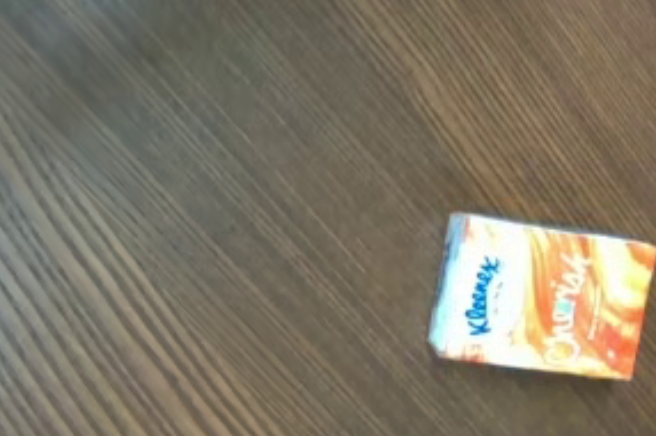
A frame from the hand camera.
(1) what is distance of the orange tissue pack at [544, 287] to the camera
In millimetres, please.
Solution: Around 263 mm
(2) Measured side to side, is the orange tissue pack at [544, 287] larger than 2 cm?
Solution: Yes
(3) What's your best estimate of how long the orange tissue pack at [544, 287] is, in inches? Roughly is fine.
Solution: Around 3 in
